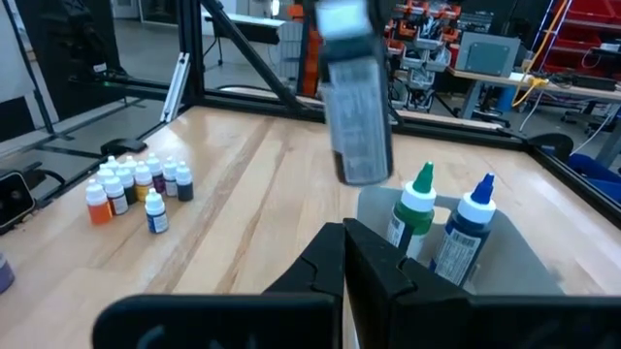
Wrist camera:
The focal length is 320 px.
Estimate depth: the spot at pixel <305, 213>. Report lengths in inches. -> 15.3in
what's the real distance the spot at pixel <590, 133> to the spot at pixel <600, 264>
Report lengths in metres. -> 3.987m
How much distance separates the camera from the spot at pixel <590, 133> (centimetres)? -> 331.8cm
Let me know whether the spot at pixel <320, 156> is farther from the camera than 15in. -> yes
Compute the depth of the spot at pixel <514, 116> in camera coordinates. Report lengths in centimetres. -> 348.5cm
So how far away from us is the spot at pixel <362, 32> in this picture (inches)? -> 5.7in
